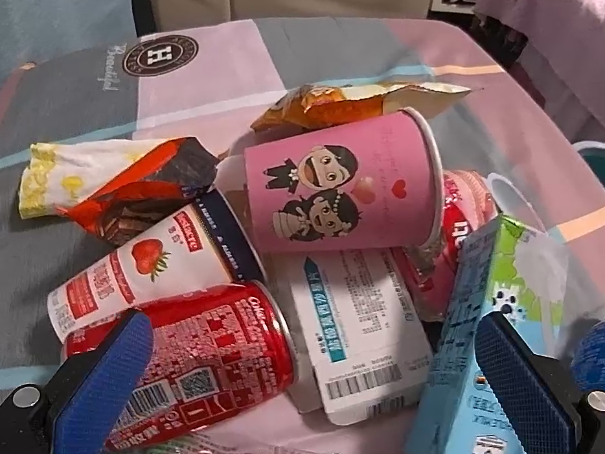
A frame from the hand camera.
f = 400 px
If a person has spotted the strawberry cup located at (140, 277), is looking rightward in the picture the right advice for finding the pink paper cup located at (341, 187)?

Yes

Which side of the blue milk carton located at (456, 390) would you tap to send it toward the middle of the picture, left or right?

Right

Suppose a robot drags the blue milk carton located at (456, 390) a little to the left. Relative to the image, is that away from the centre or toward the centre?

Toward the centre

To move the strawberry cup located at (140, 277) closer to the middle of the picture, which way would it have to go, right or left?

Right

